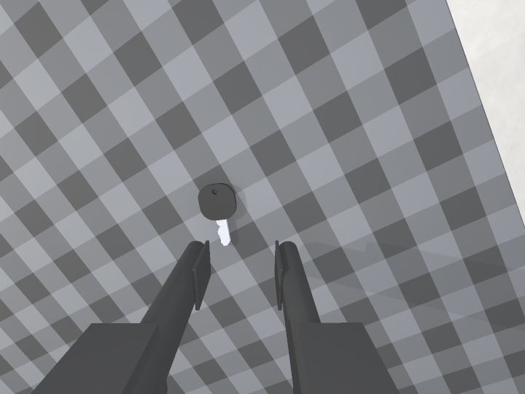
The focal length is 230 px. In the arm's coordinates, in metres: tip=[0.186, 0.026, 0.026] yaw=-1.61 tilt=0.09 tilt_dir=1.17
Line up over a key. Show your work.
Key: pixel (218, 206)
Spot straight below the gripper: (248, 238)
Error right in the picture ≈ -0.020 m
Error up in the picture ≈ 0.025 m
Picture right, in the arm's axes = (cos(yaw), sin(yaw)) = (cos(-1.61), sin(-1.61)) = (-0.039, -0.999)
Picture up, in the arm's axes = (-sin(yaw), cos(yaw)) = (0.999, -0.039)
Move = error right × picture right + error up × picture up = -0.020 × (-0.039, -0.999) + 0.025 × (0.999, -0.039) = (0.026, 0.019) m
New position = tip + move = (0.186, 0.026) + (0.026, 0.019) = (0.212, 0.045) m
Distance to move = √(0.026² + 0.019²) = 0.032 m
Lined up already (within 0.02 m)? 0.032 ≥ 0.02, so no
